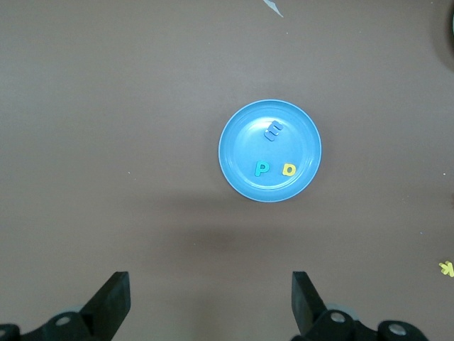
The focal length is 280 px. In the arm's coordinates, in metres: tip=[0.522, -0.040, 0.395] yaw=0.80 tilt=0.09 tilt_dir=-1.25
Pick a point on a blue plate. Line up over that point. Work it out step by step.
Blue plate: pixel (270, 143)
Spot straight below the gripper: (232, 172)
Gap right in the image ≈ 0.076 m
Gap up in the image ≈ 0.053 m
Image right, in the arm's axes = (cos(yaw), sin(yaw)) = (cos(0.80), sin(0.80)) = (0.697, 0.717)
Image up, in the arm's axes = (-sin(yaw), cos(yaw)) = (-0.717, 0.697)
Move = gap right × image right + gap up × image up = 0.076 × (0.697, 0.717) + 0.053 × (-0.717, 0.697) = (0.015, 0.091) m
Target = tip + move = (0.522, -0.040) + (0.015, 0.091) = (0.537, 0.051) m
Distance to move = √(0.015² + 0.091²) = 0.092 m
Lined up to begin with (within 0.02 m)? 0.092 ≥ 0.02, so no
